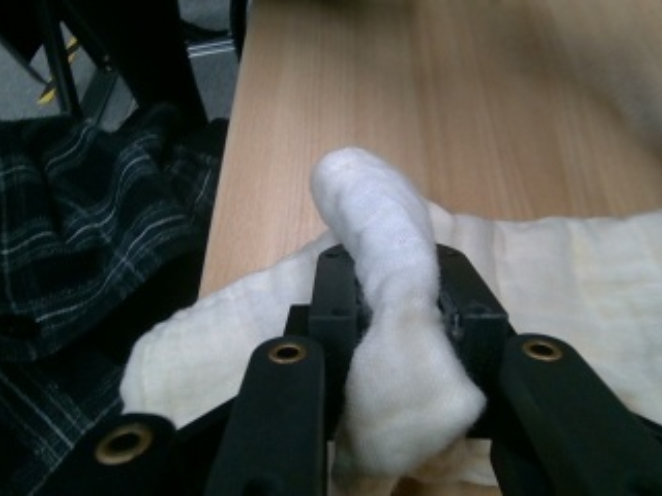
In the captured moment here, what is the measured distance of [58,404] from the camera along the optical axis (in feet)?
0.644

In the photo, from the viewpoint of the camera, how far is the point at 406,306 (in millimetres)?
76

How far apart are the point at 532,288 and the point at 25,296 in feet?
0.730

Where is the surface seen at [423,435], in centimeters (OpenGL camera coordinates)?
(1.4, -2.8, -6.7)

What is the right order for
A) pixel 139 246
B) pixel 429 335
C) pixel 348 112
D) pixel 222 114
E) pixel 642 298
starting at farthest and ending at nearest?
pixel 222 114
pixel 139 246
pixel 348 112
pixel 642 298
pixel 429 335

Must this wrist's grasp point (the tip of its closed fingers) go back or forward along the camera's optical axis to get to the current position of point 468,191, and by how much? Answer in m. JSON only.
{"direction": "forward", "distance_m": 0.044}

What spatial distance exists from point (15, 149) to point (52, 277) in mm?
99

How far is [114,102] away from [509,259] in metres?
1.419

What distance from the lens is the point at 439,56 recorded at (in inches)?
7.63

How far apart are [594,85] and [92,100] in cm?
146.2

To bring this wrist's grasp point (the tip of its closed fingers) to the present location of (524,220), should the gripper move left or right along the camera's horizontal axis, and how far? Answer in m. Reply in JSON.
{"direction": "right", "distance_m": 0.050}

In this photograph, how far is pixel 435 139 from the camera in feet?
0.561

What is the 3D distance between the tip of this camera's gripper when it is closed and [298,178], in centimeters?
7.6

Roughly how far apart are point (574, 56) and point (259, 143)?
134 millimetres

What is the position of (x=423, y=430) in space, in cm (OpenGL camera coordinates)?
(1.4, -2.8, -6.7)

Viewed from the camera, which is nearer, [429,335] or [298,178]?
[429,335]

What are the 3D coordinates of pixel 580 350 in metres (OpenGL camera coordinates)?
(0.069, -0.028, -0.121)

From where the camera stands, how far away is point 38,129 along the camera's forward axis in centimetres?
28.0

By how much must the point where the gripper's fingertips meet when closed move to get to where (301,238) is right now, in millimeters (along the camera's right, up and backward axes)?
(-24, 10, -49)

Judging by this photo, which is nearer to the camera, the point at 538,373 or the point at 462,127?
the point at 538,373

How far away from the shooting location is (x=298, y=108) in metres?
0.195

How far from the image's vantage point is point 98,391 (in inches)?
7.81

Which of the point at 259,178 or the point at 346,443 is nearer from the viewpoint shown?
the point at 346,443

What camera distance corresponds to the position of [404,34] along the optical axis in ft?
0.677

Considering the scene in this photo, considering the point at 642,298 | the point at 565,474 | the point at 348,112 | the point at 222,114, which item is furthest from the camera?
the point at 222,114

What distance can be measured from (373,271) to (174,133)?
287 mm

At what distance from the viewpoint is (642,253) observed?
5.17 inches
